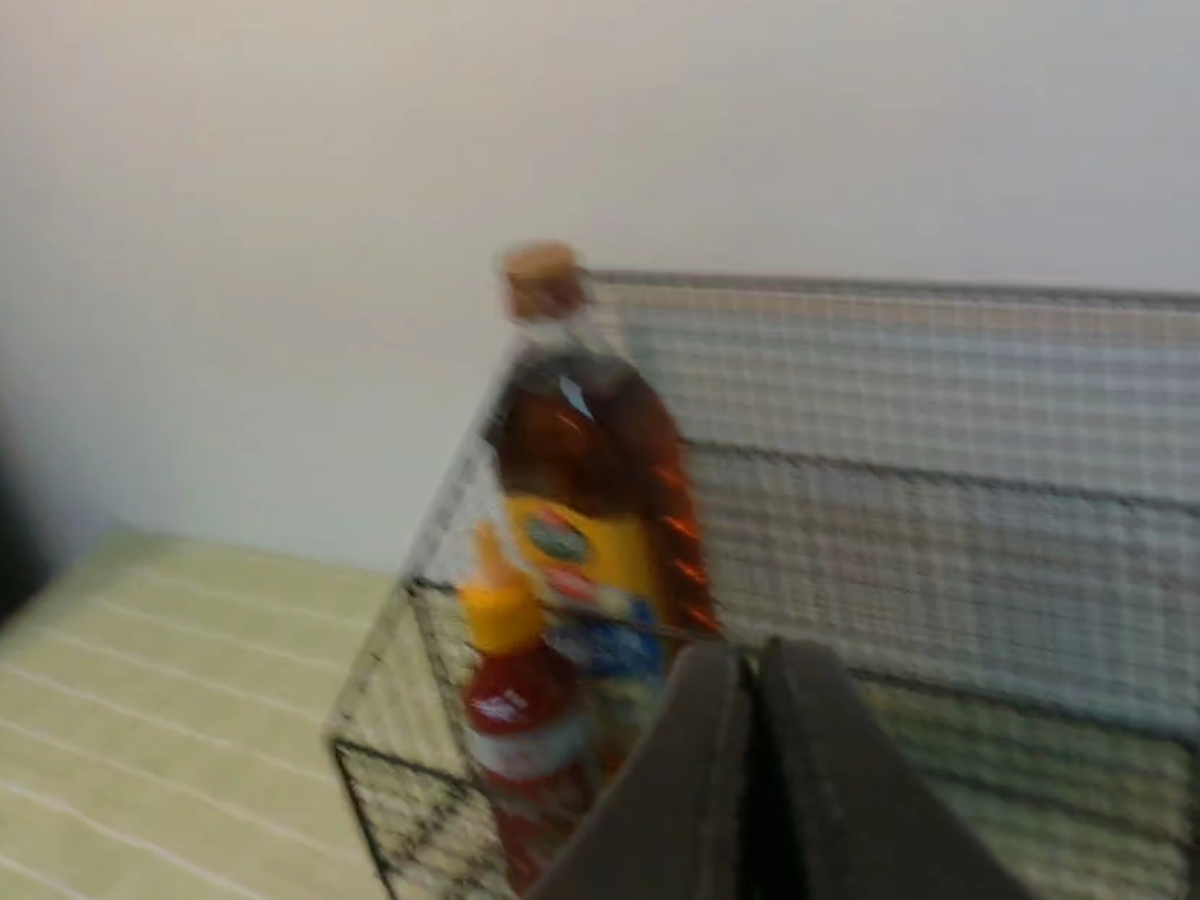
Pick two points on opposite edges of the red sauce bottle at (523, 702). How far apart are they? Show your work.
True span ≈ 4.8 cm
Opposite edges: (467, 719), (578, 686)
Apparent span = sqrt((578 - 467)^2 + (719 - 686)^2) = 116 px
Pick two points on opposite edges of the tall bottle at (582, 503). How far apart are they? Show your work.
True span ≈ 7.6 cm
Opposite edges: (512, 522), (686, 476)
Apparent span = sqrt((686 - 512)^2 + (522 - 476)^2) = 180 px
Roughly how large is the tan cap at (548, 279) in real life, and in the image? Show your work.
True span ≈ 3.0 cm
Opposite edges: (505, 282), (584, 277)
Apparent span = sqrt((584 - 505)^2 + (282 - 277)^2) = 79 px
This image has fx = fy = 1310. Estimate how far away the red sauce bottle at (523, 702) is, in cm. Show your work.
Depth = focal length * true span / apparent span = 1310 * 4.8 / 116 = 54.2 cm
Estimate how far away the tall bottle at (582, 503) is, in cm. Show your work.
Depth = focal length * true span / apparent span = 1310 * 7.6 / 180 = 55.3 cm
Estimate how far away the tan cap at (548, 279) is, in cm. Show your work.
Depth = focal length * true span / apparent span = 1310 * 3.0 / 79 = 49.7 cm
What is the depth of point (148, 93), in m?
0.82
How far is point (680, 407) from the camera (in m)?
0.74
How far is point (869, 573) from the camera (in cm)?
72.1
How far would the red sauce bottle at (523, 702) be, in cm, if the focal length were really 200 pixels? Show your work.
Depth = focal length * true span / apparent span = 200 * 4.8 / 116 = 8.3 cm
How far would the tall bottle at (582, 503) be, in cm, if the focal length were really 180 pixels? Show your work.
Depth = focal length * true span / apparent span = 180 * 7.6 / 180 = 7.6 cm
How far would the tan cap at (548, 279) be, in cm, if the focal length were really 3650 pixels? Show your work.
Depth = focal length * true span / apparent span = 3650 * 3.0 / 79 = 138.6 cm
